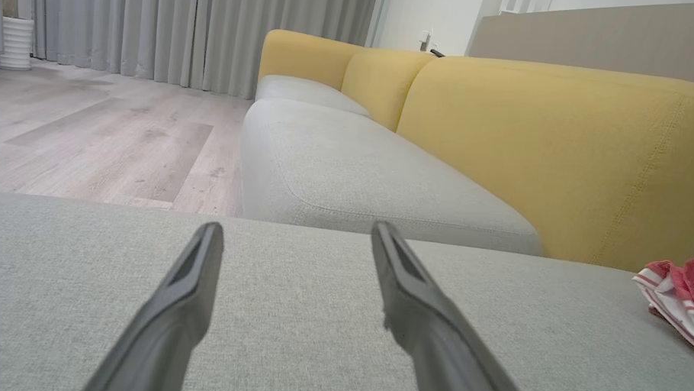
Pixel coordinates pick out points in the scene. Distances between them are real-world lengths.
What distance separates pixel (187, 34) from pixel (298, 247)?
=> 348.2 centimeters.
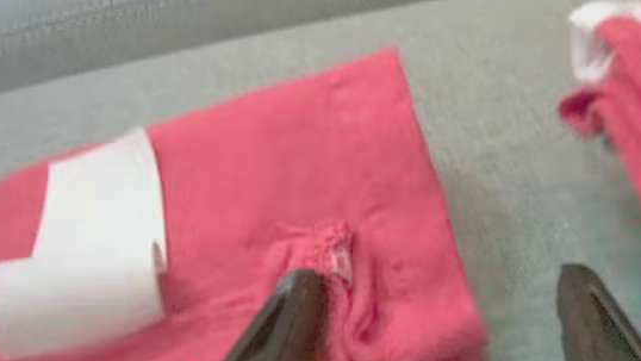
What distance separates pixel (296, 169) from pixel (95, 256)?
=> 3.9 centimeters.
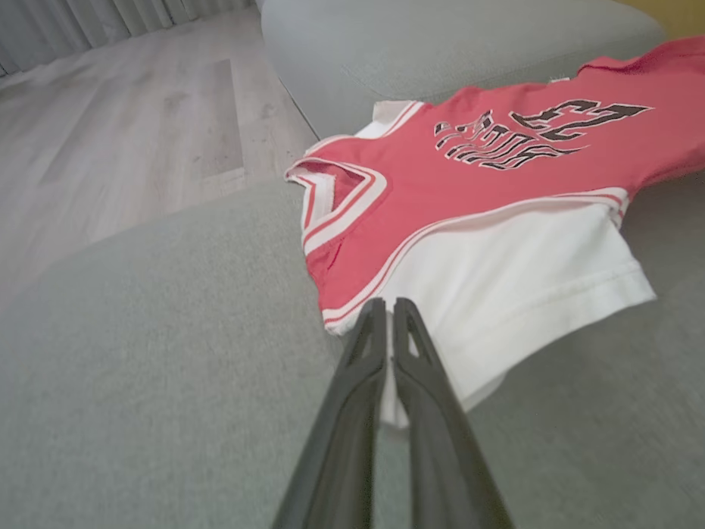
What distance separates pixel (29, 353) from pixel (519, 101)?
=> 42.1 centimeters.
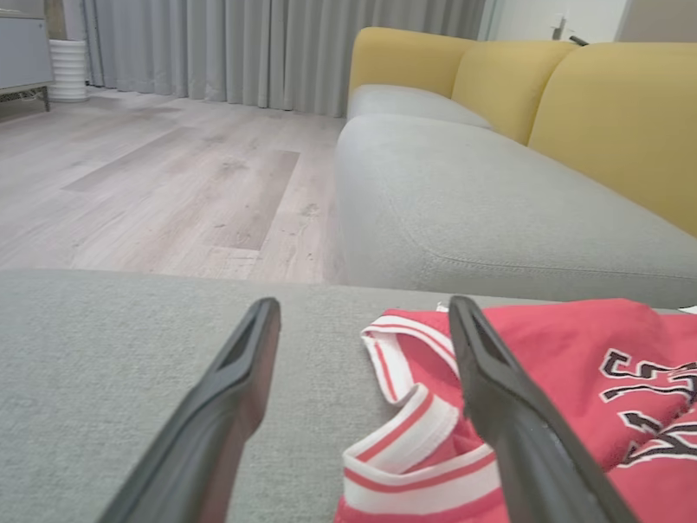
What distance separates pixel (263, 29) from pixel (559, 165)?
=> 289.3 centimeters.
